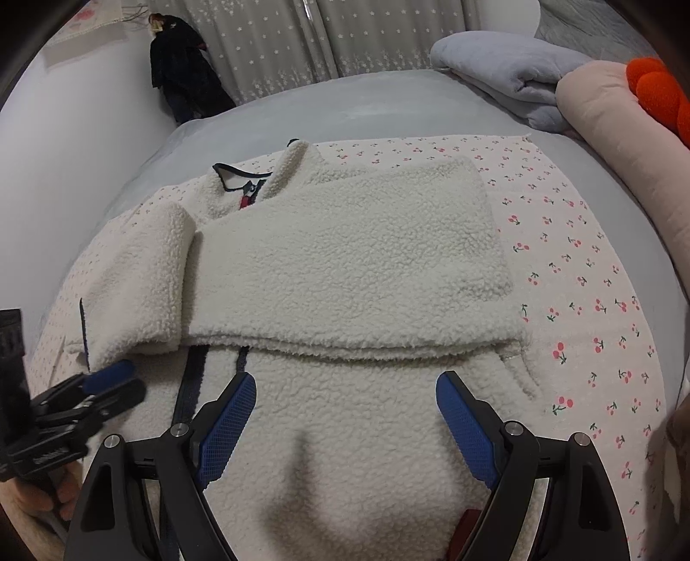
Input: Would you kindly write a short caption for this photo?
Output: A cream fleece garment is being folded on a bed with a gripper.
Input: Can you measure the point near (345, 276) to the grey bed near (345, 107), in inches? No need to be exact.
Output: 24
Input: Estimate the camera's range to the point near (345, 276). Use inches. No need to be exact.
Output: 8
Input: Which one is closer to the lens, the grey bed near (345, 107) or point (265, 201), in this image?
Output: point (265, 201)
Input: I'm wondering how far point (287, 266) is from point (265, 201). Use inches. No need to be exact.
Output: 4
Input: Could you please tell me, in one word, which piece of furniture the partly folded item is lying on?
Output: Bed
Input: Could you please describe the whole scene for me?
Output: A cream, fluffy garment with dark trim lies partly folded on a white cloth with a red cherry print, spread over a grey bed. Black gripper jaws with blue pads reach in from the bottom, and another gripper held by a hand is at the left. Behind are grey curtains with a light pattern and a dark item hanging near the wall, while folded bedding, a long pale pink cushion and a bright orange-red object are at the right.
